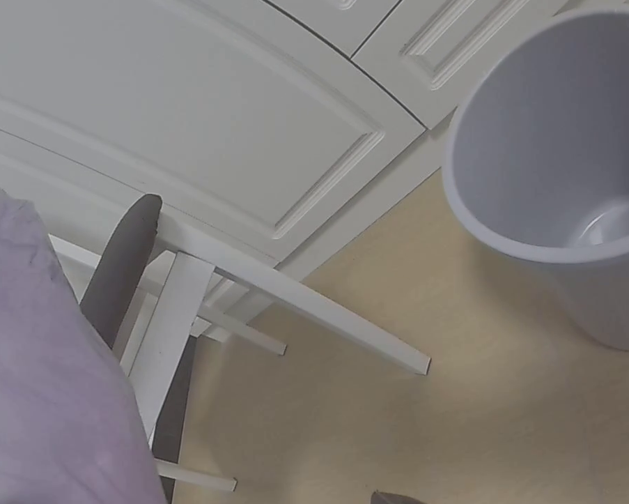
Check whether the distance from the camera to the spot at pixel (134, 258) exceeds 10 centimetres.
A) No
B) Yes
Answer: B)
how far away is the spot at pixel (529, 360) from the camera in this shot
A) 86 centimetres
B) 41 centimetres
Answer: B)
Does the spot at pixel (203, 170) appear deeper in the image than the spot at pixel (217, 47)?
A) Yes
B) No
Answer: A)
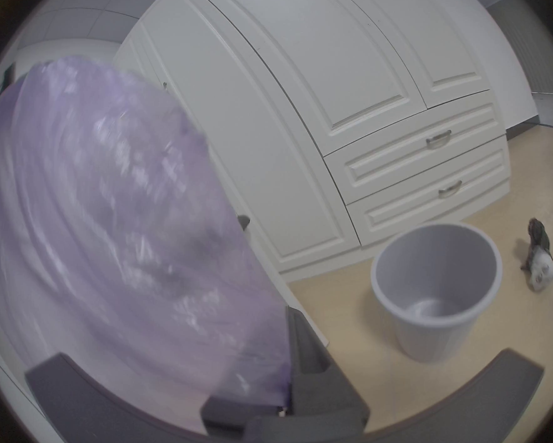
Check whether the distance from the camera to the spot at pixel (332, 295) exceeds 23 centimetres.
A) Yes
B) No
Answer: A)
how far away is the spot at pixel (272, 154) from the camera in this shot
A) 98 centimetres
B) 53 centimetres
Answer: B)
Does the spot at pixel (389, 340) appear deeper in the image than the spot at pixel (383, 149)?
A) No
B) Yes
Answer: A)
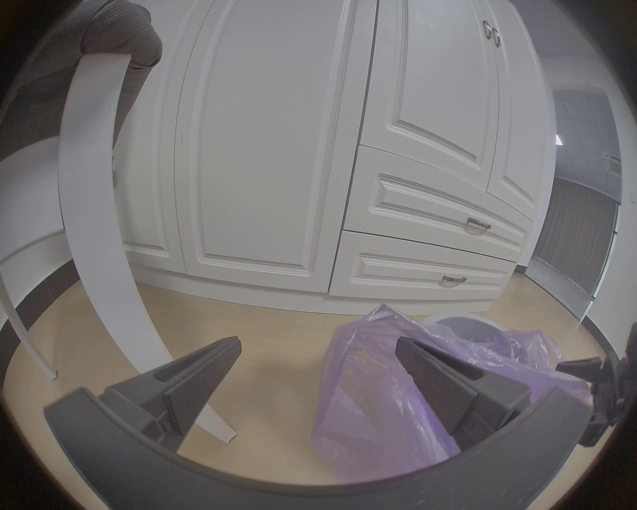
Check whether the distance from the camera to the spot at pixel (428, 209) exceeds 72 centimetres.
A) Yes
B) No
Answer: B)
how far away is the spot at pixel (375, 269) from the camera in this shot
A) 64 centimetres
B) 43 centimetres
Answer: B)
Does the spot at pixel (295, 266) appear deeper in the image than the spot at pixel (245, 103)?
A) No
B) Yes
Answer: B)
